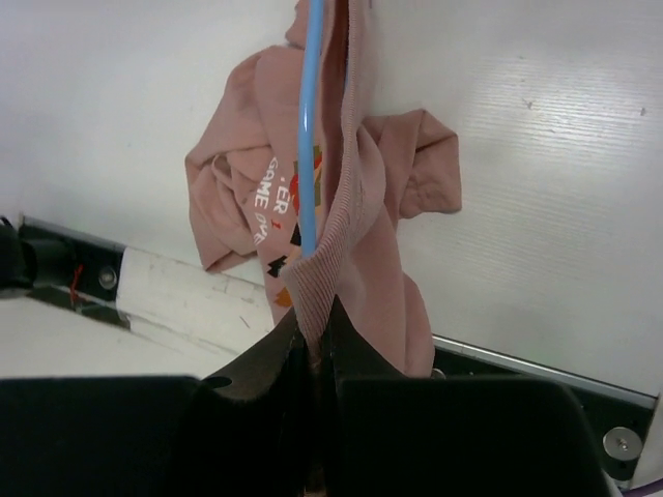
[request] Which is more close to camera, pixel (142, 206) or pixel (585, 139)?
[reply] pixel (585, 139)
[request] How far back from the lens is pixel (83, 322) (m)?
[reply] 0.587 m
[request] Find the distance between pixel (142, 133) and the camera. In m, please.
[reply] 0.536 m
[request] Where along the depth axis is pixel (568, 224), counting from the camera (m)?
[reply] 0.382 m
